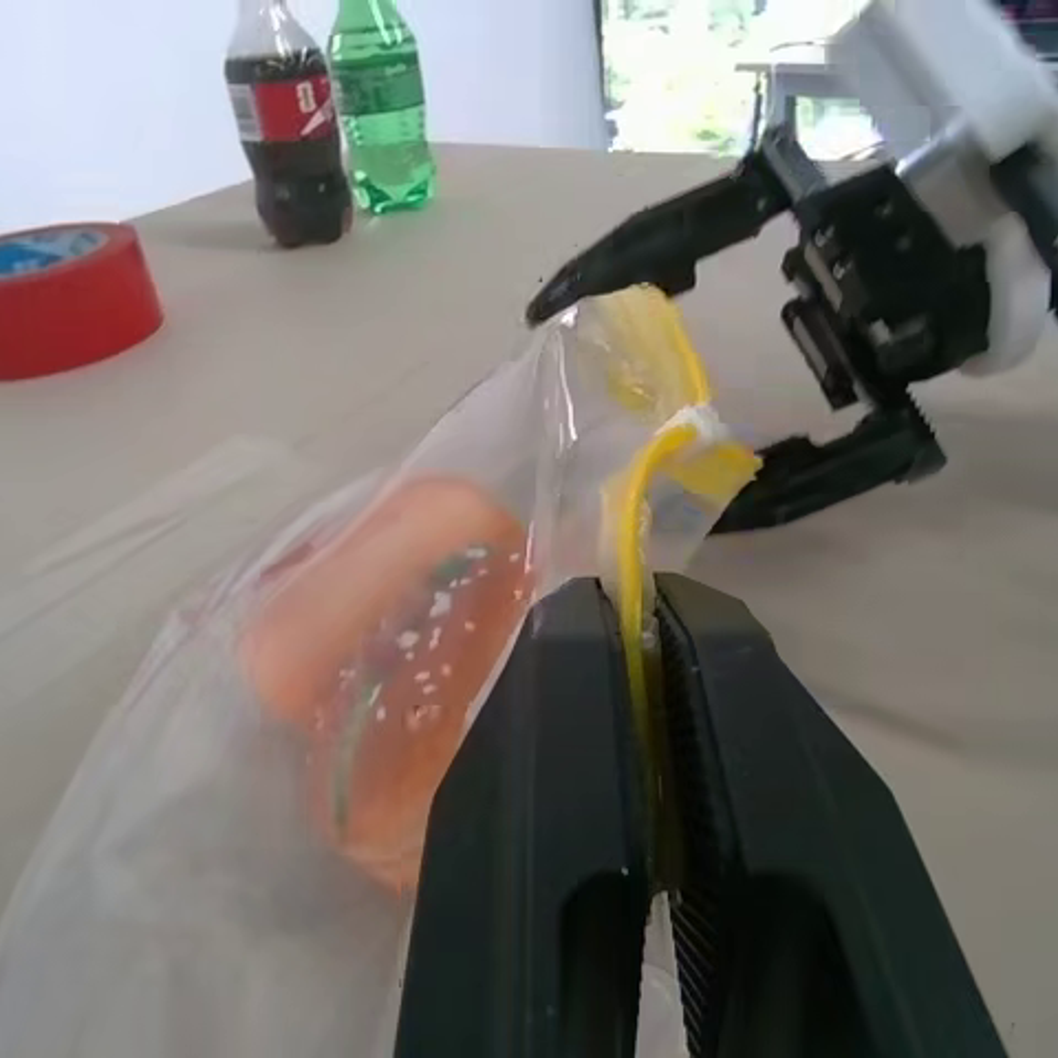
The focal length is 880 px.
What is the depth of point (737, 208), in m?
0.236
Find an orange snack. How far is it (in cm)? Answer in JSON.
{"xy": [378, 640], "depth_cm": 19.6}
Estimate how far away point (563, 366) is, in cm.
13.7
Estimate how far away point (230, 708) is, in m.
0.206
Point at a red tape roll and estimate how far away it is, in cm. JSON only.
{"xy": [36, 303], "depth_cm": 42.0}
